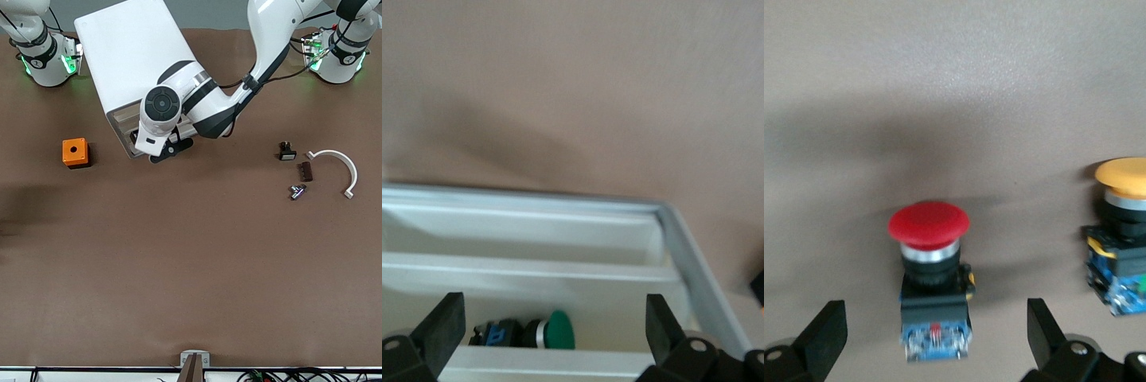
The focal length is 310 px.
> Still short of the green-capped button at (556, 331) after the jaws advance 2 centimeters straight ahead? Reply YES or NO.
YES.
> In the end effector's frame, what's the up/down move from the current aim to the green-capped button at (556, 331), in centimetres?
Down by 4.3 centimeters.
